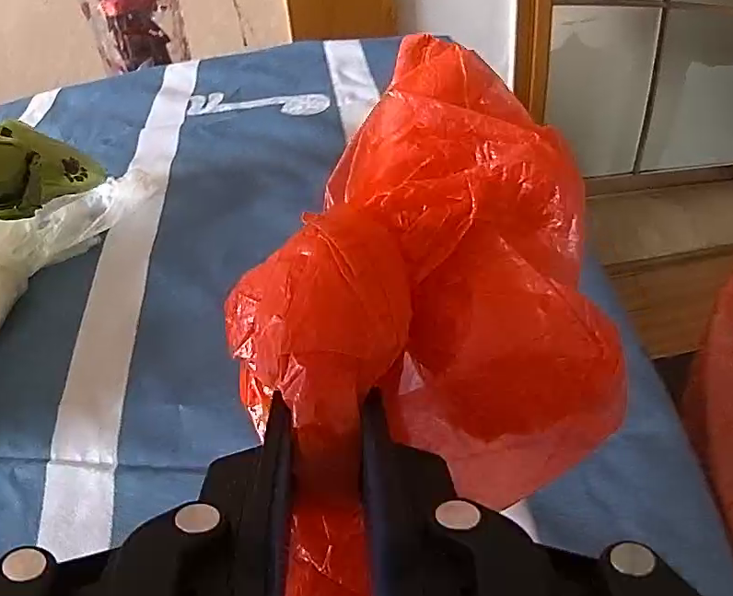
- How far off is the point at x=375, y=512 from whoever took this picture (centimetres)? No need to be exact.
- 8 cm
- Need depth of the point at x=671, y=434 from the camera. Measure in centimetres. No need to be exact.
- 18 cm
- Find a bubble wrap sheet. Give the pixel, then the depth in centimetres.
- no bubble wrap sheet in view
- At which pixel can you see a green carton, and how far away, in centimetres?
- no green carton visible
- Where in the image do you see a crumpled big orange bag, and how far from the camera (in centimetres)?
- x=449, y=266, 13 cm
